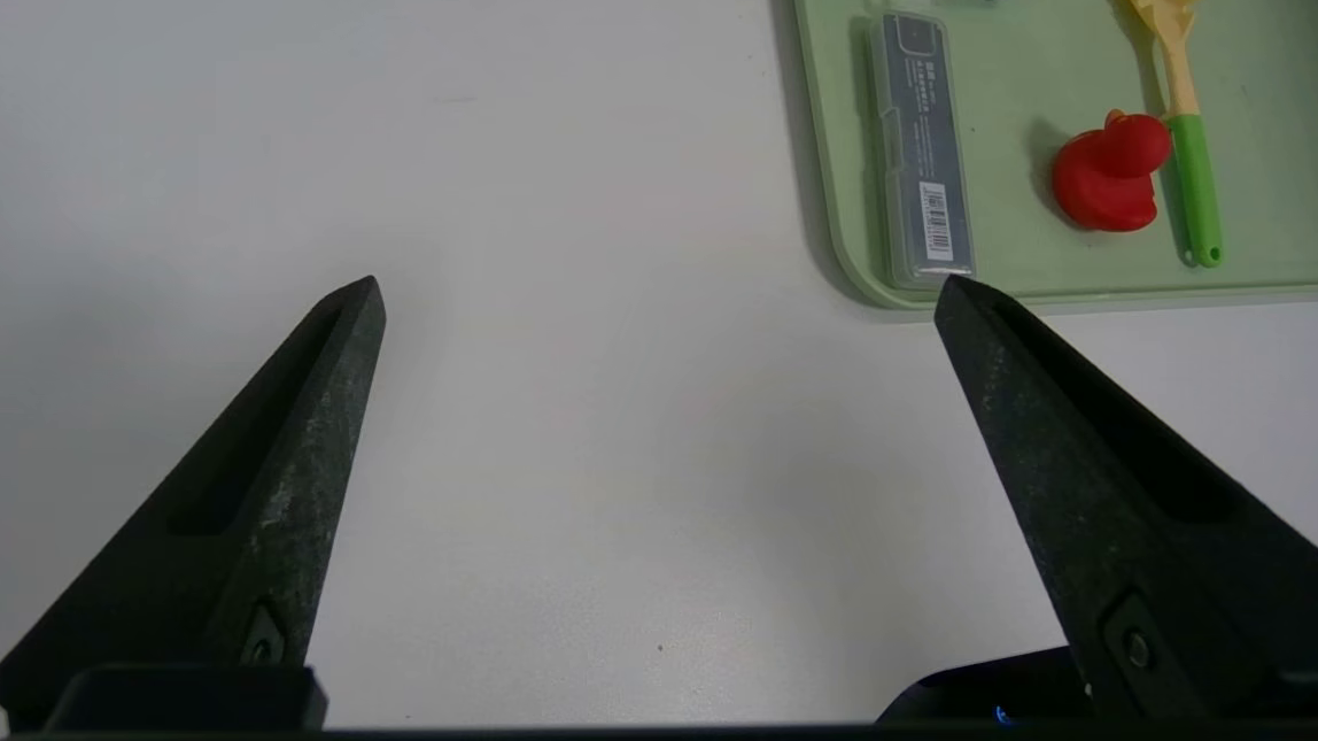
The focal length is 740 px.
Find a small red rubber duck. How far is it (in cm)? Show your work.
Location: (1108, 162)
Edges: (1095, 228), (1122, 114)
Span in pixels = √((1122 - 1095)² + (228 - 114)²) = 117 px
Real span ≈ 5.0 cm
Distance from the camera = focal length · real span / span in pixels = 740 · 5.0 / 117 = 31.6 cm
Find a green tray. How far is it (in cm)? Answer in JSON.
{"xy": [1047, 47], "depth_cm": 36.5}
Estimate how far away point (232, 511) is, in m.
0.08
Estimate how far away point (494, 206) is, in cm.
28.2
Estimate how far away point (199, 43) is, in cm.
26.8
